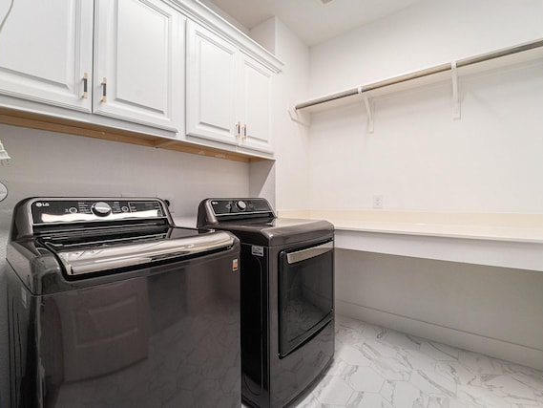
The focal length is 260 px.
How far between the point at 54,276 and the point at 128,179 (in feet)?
3.22

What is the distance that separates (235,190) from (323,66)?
156 centimetres

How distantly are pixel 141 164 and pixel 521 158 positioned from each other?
2.48 meters

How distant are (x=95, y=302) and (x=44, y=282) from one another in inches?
5.3

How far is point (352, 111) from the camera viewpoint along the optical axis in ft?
8.00

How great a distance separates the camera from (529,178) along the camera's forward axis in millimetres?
1732

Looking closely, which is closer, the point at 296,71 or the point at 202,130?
the point at 202,130

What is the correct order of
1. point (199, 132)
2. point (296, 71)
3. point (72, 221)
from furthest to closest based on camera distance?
point (296, 71) > point (199, 132) > point (72, 221)

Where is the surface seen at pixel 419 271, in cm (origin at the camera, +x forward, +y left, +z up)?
(216, -122, -56)

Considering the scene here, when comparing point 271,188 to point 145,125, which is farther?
point 271,188

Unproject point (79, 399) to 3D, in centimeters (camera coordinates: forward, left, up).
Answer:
(69, 52, -53)

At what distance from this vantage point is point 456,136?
1.97 metres

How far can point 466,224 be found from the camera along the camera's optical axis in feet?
6.23

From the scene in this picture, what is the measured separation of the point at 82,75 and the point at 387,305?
2615 millimetres

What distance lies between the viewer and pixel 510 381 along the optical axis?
1607 mm

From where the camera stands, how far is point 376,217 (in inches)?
91.0

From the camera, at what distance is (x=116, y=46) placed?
1196mm

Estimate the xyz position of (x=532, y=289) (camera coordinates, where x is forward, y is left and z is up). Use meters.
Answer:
(1.76, -1.73, -0.57)

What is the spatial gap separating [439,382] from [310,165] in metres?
1.95

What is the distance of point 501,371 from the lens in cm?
171

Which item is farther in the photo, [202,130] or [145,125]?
[202,130]

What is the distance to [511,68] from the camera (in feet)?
5.82

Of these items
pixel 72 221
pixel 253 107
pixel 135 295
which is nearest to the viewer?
pixel 135 295
